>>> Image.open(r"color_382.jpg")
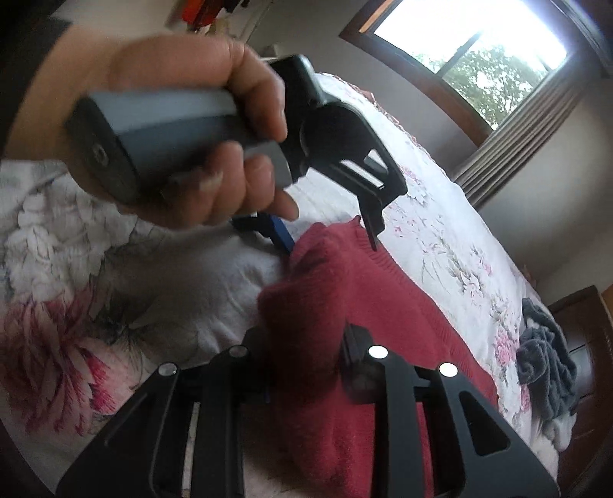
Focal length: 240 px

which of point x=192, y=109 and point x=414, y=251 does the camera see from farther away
point x=414, y=251
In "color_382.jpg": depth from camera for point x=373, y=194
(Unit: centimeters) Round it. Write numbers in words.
eighteen centimetres
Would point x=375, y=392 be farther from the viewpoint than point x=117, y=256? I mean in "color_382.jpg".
no
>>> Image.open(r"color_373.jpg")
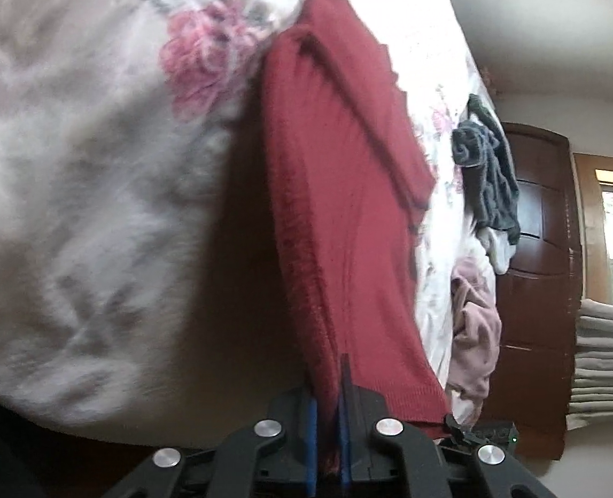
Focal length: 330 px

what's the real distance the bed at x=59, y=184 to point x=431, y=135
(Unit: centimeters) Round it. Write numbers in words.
seventy-five centimetres
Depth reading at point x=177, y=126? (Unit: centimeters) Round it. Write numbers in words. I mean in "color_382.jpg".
seven centimetres
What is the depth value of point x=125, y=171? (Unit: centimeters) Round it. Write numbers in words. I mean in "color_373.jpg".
sixteen centimetres
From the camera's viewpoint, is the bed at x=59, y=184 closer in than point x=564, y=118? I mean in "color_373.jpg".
yes
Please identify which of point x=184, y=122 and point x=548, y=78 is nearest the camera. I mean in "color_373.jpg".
point x=184, y=122
